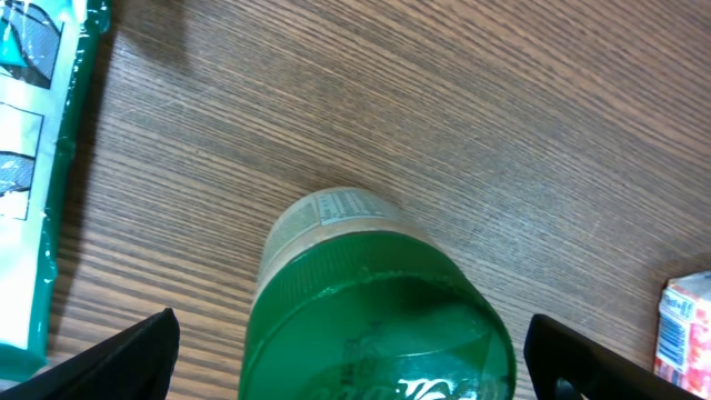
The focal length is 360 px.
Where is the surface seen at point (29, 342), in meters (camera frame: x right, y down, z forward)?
(-0.131, 0.058, 0.145)

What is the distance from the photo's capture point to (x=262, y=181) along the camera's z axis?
149 mm

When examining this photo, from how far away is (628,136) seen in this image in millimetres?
169

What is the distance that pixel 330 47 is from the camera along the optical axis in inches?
5.51

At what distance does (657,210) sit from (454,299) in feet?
0.56

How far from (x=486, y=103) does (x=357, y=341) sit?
12.0 centimetres

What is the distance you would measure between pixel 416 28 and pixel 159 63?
0.325 ft

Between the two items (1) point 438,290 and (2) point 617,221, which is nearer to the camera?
(1) point 438,290

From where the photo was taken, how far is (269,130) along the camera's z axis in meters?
0.14

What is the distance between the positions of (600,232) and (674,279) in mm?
56

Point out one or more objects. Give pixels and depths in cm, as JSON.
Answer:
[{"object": "green-lidded jar", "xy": [378, 300], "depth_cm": 7.6}]

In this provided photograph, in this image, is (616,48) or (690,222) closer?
(616,48)

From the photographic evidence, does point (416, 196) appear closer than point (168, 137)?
No

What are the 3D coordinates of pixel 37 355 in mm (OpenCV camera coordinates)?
(-130, 65, 148)

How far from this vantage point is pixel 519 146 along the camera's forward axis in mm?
162

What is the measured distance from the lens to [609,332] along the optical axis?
198 millimetres

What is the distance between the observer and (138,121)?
0.447 ft

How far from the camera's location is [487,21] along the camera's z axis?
146mm
